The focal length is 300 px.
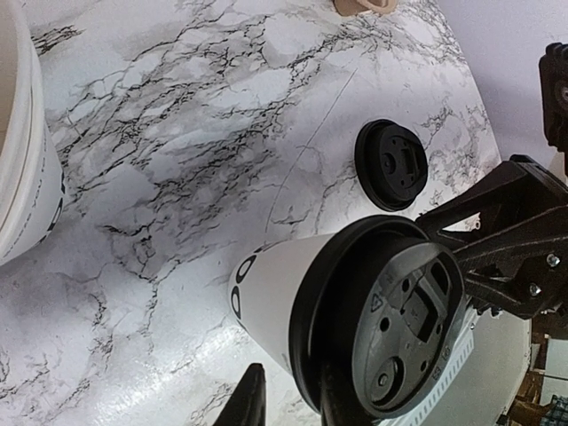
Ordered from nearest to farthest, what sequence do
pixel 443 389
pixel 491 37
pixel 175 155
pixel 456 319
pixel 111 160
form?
pixel 456 319, pixel 111 160, pixel 175 155, pixel 443 389, pixel 491 37

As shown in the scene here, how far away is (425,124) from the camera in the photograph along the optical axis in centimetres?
31.2

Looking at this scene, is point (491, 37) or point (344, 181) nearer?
point (344, 181)

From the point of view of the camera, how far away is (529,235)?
0.107m

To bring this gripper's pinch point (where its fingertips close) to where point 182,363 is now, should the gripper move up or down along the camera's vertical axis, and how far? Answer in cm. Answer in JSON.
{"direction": "down", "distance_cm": 3.9}

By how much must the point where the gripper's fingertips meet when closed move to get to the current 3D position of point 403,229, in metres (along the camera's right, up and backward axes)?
(0.044, 0.049, -0.019)

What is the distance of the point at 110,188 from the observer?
0.500 ft

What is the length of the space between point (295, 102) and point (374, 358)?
19.2cm

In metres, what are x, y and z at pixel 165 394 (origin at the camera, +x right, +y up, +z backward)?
(-0.080, -0.114, -0.160)

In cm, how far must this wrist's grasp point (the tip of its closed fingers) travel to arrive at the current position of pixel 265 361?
11.7

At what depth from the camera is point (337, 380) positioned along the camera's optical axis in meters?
0.078

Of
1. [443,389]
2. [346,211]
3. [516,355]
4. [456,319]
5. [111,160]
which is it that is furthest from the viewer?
[516,355]

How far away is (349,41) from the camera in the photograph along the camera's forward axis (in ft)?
0.842

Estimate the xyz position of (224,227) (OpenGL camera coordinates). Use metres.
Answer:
(-0.041, -0.006, -0.189)

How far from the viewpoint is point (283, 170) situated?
0.698ft

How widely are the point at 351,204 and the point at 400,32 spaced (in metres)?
0.246

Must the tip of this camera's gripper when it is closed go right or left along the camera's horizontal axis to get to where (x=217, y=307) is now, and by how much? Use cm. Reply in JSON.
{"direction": "left", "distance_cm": 4.7}

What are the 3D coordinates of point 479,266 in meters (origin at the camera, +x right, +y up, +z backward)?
(0.084, -0.021, -0.113)

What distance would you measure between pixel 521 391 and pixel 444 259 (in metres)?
0.925

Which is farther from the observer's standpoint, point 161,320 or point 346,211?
point 346,211

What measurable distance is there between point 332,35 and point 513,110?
0.433m

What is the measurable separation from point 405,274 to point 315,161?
0.152 meters

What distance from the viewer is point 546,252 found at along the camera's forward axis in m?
0.101

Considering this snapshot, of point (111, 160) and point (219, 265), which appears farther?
point (219, 265)

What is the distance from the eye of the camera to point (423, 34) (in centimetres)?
33.9

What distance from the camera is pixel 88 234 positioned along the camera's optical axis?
0.145m

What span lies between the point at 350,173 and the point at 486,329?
39.0 cm
